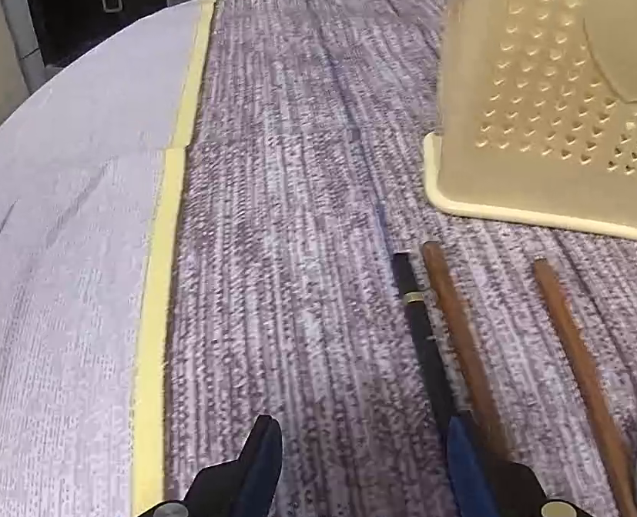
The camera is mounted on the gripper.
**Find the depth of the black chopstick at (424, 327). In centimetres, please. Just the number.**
15.8

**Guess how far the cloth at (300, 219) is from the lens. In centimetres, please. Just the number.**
19.6

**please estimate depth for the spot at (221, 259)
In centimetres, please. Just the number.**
18.2

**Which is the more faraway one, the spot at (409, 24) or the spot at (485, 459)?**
spot at (409, 24)

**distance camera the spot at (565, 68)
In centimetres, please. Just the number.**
13.8

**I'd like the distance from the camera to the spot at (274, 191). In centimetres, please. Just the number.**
20.8

